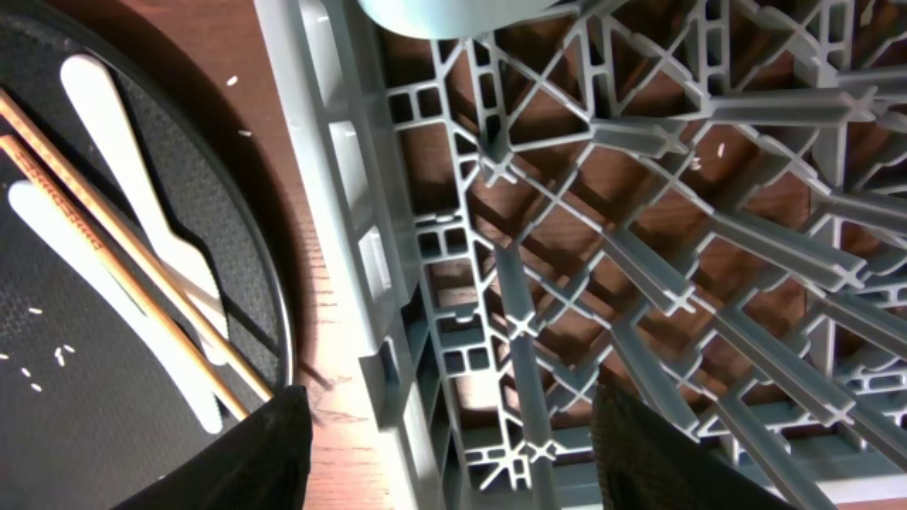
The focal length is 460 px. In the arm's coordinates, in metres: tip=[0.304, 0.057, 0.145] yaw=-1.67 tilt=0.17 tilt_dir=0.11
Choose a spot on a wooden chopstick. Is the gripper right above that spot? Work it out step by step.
Wooden chopstick: pixel (92, 197)
Spot straight below the gripper: (460, 250)
Gap right in the image ≈ -0.190 m
Gap up in the image ≈ 0.023 m
Image right, in the arm's axes = (cos(yaw), sin(yaw)) = (cos(-1.67), sin(-1.67)) = (-0.099, -0.995)
Image up, in the arm's axes = (-sin(yaw), cos(yaw)) = (0.995, -0.099)
Move = gap right × image right + gap up × image up = -0.190 × (-0.099, -0.995) + 0.023 × (0.995, -0.099) = (0.042, 0.187) m
New position = tip + move = (0.304, 0.057) + (0.042, 0.187) = (0.346, 0.244) m
Length of the move = √(0.042² + 0.187²) = 0.192 m
Lined up (within 0.02 m)? 0.192 ≥ 0.02, so no
